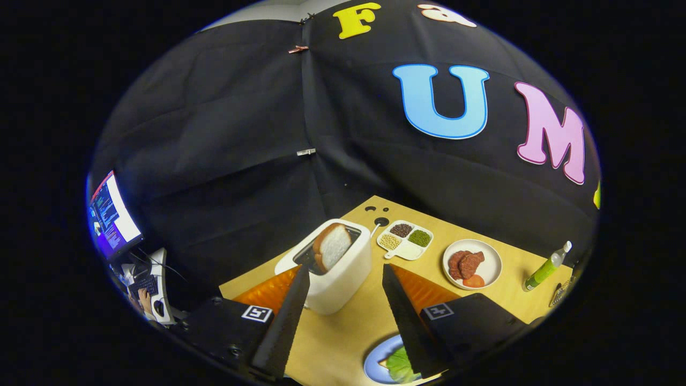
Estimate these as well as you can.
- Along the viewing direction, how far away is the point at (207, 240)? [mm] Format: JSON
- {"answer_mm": 613}
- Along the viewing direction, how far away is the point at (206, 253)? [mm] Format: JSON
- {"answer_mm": 612}
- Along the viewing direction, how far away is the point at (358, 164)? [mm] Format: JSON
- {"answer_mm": 847}
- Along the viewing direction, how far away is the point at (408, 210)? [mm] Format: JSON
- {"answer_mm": 695}
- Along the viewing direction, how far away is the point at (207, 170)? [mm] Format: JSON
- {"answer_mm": 545}
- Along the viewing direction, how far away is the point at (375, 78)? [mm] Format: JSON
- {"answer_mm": 519}
